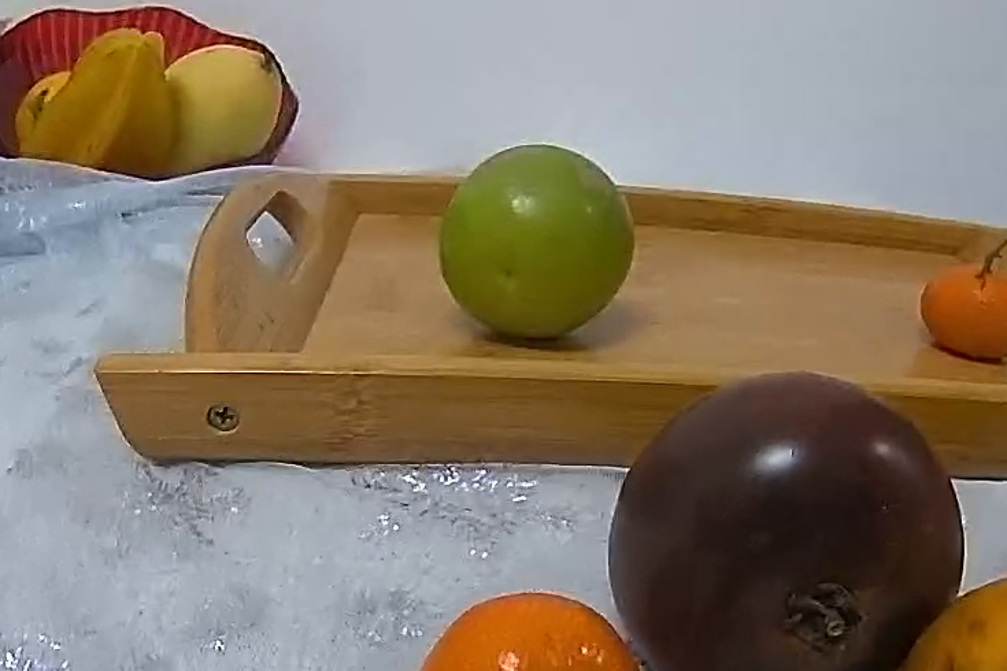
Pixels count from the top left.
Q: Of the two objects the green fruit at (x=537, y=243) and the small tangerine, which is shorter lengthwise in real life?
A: the small tangerine
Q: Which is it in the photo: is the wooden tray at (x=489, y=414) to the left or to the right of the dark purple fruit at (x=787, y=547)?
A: left
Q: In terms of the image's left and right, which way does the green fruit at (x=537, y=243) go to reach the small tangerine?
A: right
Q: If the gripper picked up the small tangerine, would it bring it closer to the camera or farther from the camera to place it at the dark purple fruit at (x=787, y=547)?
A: closer
